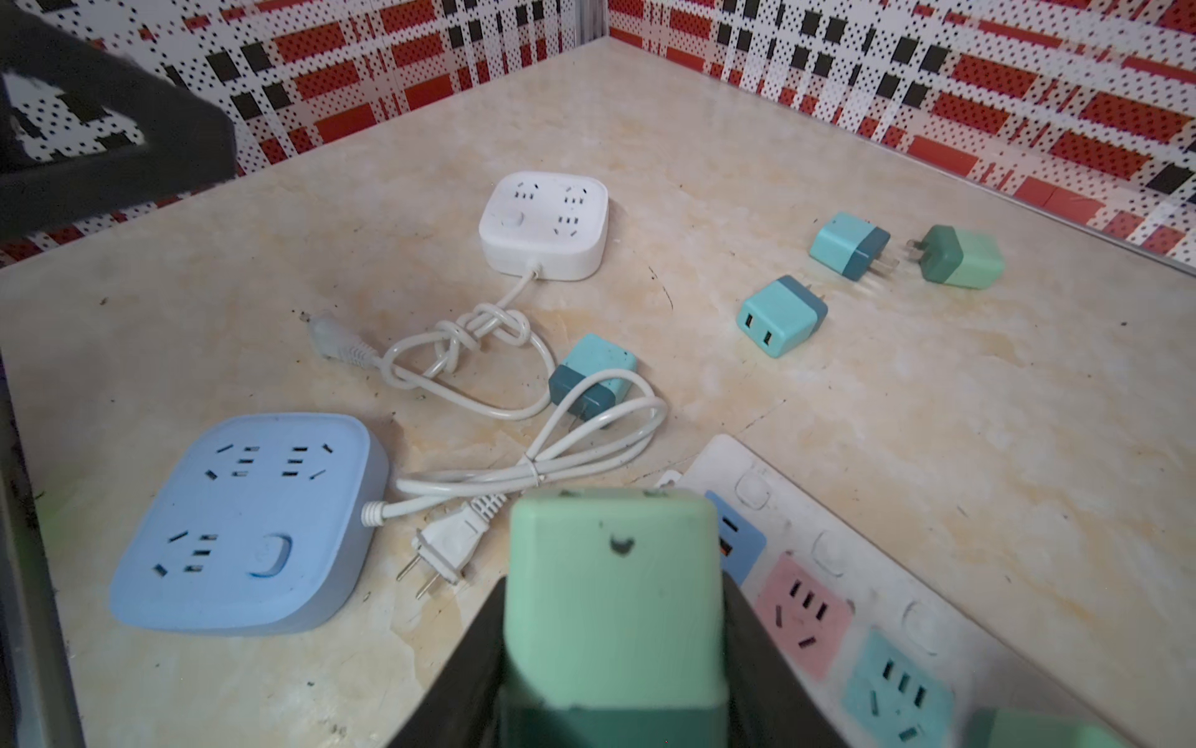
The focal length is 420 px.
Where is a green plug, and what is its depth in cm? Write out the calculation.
Pixel: (961, 255)
Endpoints: (951, 285), (961, 229)
Size in the image = √((961 - 951)² + (285 - 229)²) = 57 px
Physical size ≈ 4.3 cm
Distance from the camera = focal length · physical size / size in the image = 420 · 4.3 / 57 = 31.7 cm
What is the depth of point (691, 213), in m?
0.390
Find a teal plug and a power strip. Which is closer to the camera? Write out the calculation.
Teal plug: pixel (782, 315), depth ≈ 28.4 cm
Power strip: pixel (243, 559), depth ≈ 18.9 cm
Comparison: 18.9 < 28.4
Answer: power strip
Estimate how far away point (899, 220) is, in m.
0.388
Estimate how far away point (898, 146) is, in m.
0.501
